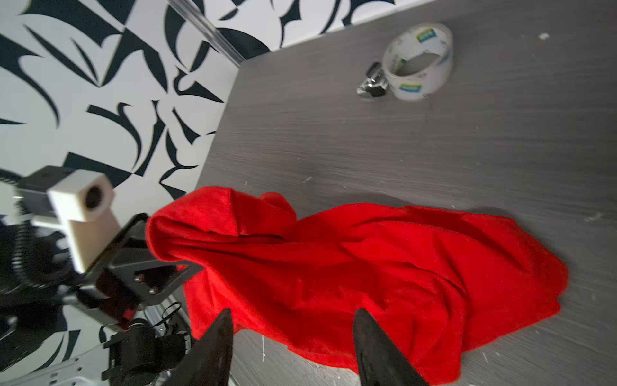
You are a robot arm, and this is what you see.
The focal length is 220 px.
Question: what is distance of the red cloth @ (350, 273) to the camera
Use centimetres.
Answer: 27.2

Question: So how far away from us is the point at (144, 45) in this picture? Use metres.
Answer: 0.587

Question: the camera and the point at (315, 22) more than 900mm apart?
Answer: no

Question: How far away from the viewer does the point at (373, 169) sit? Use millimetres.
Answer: 346

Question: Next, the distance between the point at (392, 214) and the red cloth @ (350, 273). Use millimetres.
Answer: 92

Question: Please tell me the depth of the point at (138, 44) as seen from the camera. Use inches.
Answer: 22.8

